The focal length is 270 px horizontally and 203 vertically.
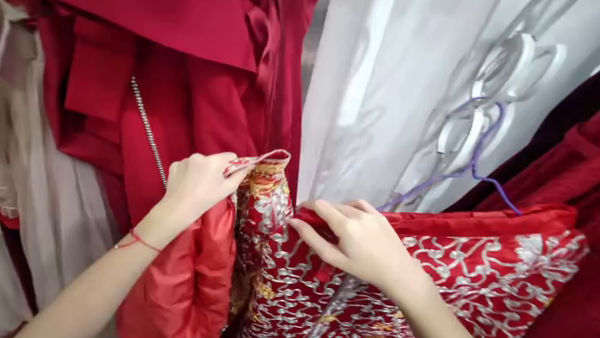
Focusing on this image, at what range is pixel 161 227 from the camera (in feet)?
0.850

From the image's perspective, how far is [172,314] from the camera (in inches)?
13.98

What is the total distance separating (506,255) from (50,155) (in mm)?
700

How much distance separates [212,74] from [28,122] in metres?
0.336

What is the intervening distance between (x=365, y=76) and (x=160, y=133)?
477 millimetres

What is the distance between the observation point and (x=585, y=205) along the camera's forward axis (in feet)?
1.341

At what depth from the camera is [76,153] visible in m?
0.409

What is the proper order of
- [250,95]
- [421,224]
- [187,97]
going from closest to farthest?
[421,224] < [187,97] < [250,95]

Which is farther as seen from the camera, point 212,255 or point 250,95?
point 250,95

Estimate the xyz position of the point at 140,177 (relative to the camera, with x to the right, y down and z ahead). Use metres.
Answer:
(-0.275, 0.019, 0.430)

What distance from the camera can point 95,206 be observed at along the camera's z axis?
45.3 centimetres

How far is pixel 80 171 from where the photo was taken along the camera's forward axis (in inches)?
16.83

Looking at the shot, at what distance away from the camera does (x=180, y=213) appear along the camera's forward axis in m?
0.266

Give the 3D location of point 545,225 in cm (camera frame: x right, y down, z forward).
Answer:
(29.5, 9.2, 38.6)

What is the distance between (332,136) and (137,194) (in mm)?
472

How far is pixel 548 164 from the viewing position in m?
0.496

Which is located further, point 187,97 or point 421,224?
point 187,97

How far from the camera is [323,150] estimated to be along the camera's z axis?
0.725 m

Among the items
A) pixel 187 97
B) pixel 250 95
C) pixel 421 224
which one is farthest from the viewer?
pixel 250 95

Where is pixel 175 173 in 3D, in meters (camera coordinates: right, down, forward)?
(-0.142, 0.006, 0.289)

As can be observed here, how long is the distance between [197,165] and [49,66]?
0.248 metres

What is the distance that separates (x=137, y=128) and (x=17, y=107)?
21.6 centimetres
